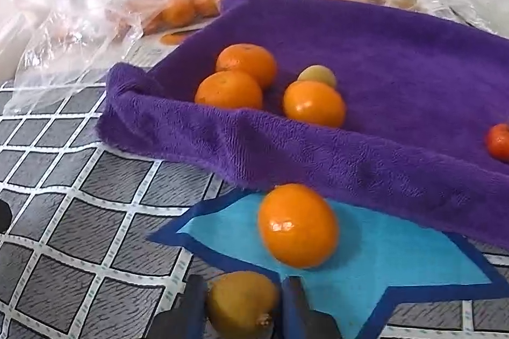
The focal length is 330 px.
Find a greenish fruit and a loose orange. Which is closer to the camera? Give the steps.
Greenish fruit: pixel (317, 74), depth ≈ 19.0 cm
Loose orange: pixel (297, 225), depth ≈ 12.3 cm
Comparison: 12.3 < 19.0
Closer to the camera: loose orange
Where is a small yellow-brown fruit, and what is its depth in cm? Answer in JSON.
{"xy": [241, 305], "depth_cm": 10.5}
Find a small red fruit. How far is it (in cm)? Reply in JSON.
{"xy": [503, 141], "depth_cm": 14.7}
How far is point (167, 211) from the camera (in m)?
0.164
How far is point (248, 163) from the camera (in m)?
0.154
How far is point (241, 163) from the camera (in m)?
0.155
